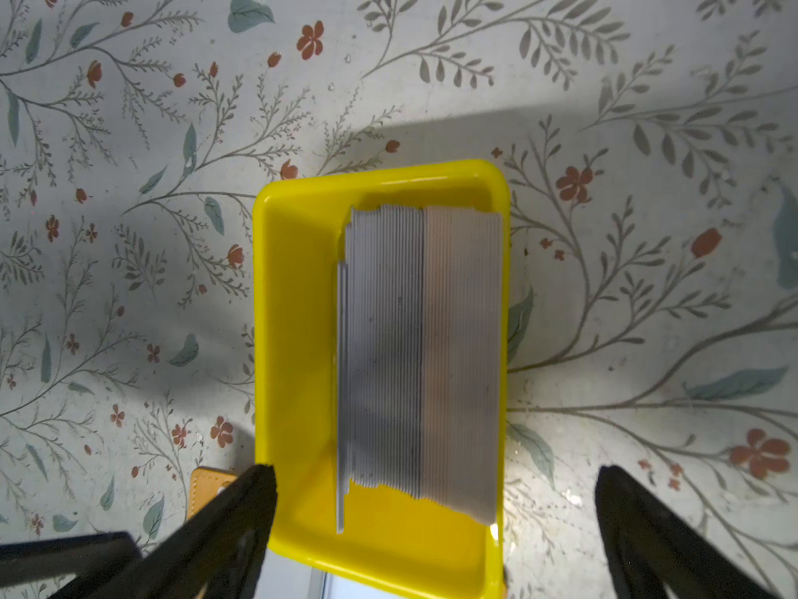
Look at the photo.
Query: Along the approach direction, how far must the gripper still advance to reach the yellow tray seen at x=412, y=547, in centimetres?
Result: About 0.7 centimetres, forward only.
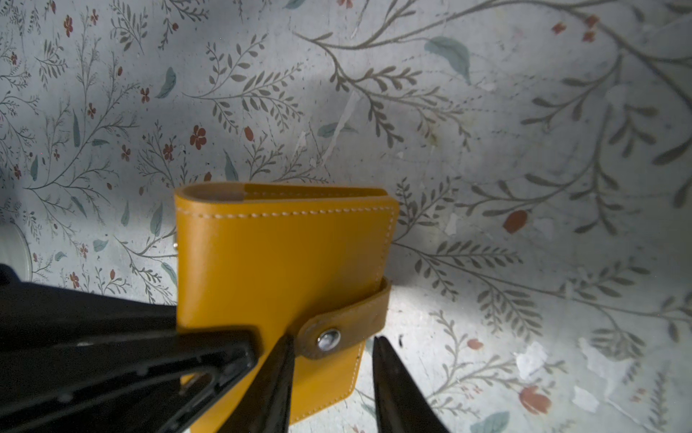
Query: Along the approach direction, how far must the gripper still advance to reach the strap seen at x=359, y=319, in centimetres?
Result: About 0.7 centimetres, forward only.
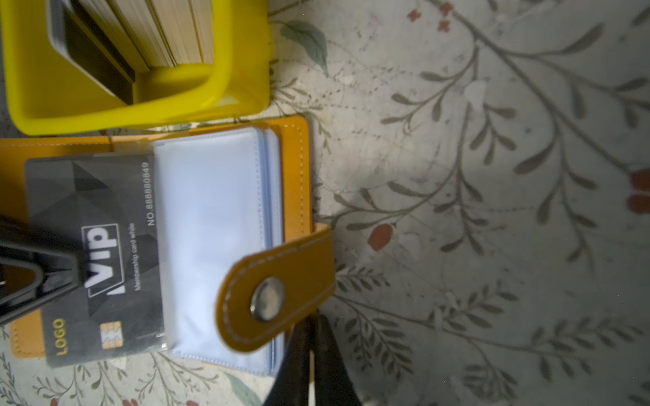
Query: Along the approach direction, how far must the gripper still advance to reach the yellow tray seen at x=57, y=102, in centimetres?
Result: About 3.8 centimetres, forward only.
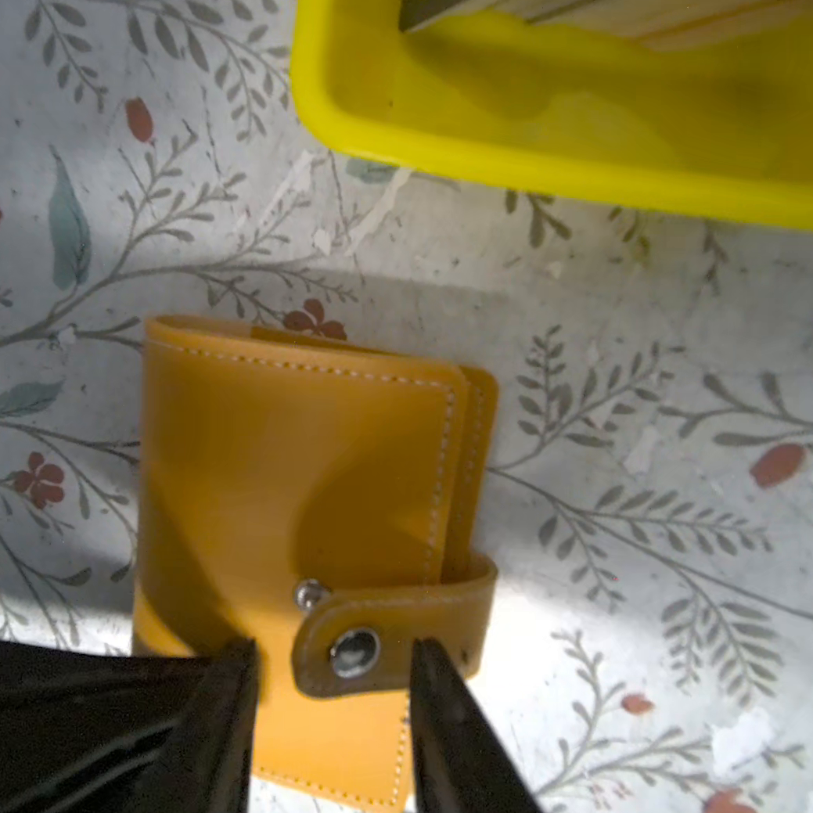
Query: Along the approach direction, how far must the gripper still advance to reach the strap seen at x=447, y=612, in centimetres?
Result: About 1.3 centimetres, forward only.
